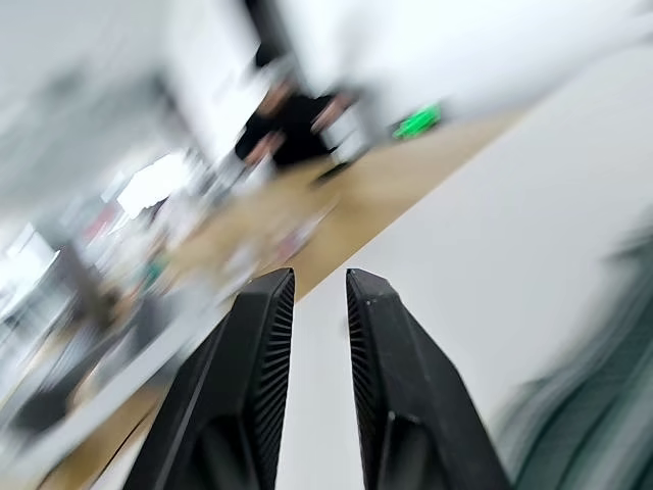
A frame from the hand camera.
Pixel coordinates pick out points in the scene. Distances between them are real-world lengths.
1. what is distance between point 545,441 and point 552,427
0.9 centimeters
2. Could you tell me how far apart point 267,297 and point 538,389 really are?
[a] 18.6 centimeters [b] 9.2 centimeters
a
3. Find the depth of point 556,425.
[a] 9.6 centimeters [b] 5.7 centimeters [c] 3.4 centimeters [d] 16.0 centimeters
d
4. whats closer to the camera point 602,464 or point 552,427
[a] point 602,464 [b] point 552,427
a
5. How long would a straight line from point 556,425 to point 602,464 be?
2.4 centimeters
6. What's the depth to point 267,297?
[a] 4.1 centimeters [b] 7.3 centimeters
b
